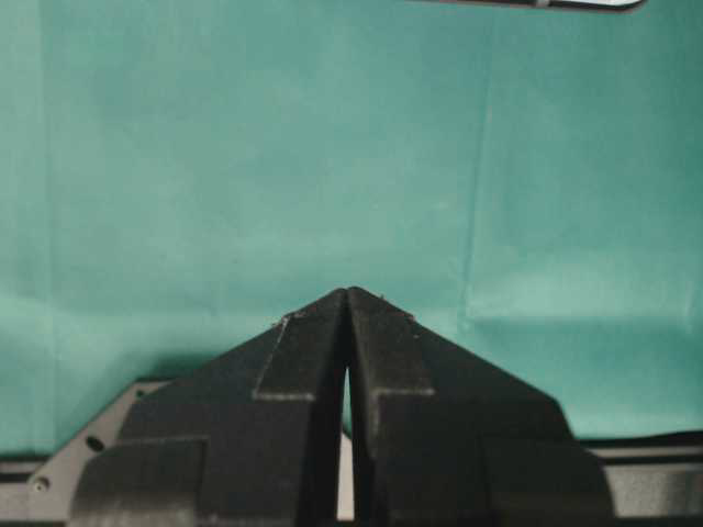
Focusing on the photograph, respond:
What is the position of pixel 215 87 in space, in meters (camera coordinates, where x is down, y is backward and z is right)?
(-0.093, -0.356, -0.065)

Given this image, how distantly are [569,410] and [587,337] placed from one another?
4.7 centimetres

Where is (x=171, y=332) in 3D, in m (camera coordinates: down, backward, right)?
(0.032, -0.389, -0.095)

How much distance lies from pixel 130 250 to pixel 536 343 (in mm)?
236

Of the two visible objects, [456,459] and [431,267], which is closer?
[456,459]

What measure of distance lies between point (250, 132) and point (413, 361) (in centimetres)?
28.4

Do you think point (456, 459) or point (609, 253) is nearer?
point (456, 459)

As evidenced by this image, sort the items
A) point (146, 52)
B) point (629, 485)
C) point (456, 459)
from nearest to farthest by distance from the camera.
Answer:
point (456, 459)
point (146, 52)
point (629, 485)

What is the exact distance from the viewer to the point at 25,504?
1.305ft

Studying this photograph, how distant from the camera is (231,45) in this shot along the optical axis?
351 millimetres

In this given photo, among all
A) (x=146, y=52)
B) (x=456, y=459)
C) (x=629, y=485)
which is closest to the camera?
(x=456, y=459)

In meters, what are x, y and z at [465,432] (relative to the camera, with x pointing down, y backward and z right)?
(0.018, -0.080, 0.013)

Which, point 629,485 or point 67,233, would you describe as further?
point 629,485

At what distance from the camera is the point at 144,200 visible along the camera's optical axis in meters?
0.367

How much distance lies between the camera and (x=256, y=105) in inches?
14.22

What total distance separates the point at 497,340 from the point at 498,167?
0.102 meters

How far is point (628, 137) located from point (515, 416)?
35.0 cm

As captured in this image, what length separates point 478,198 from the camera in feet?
1.283

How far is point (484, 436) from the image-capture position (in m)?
0.079

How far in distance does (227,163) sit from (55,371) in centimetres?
14.8

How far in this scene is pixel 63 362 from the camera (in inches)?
15.19

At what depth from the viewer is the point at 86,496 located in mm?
73

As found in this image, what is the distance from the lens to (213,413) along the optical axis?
3.30 inches
